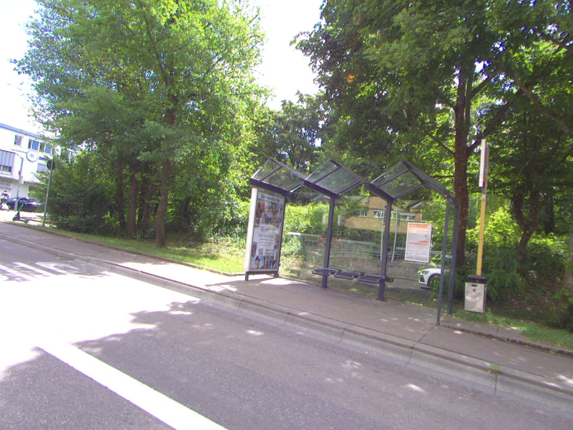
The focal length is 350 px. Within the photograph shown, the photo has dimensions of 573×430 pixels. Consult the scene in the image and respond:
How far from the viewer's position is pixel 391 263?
39.0 ft

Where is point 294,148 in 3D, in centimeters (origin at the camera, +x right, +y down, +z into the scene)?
(73, -562, 3155)

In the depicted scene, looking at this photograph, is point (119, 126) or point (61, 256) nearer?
point (61, 256)

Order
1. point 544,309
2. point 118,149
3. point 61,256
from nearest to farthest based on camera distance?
point 544,309 < point 61,256 < point 118,149

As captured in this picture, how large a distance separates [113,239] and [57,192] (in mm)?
4254

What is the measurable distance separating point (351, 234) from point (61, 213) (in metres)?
13.8

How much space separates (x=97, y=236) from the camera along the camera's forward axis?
16185 millimetres

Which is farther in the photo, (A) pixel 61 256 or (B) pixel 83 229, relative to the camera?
(B) pixel 83 229

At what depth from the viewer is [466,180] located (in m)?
10.9

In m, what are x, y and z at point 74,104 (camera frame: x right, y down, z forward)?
(-6.32, -3.17, 10.94)

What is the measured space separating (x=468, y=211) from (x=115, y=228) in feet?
51.2

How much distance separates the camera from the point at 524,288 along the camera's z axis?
385 inches

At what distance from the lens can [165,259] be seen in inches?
410

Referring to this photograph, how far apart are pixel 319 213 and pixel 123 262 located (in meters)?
10.1

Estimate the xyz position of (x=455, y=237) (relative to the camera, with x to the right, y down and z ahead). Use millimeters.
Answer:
(3568, 444, 7281)

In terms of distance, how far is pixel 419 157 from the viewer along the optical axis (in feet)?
39.0

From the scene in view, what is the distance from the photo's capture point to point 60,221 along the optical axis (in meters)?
16.9

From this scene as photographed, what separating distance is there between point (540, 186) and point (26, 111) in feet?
67.2

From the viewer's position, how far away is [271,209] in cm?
934

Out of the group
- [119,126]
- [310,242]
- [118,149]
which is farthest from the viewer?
[310,242]

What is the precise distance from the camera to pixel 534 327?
6.42 m

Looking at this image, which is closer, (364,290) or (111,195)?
(364,290)

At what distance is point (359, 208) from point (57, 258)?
11.4m
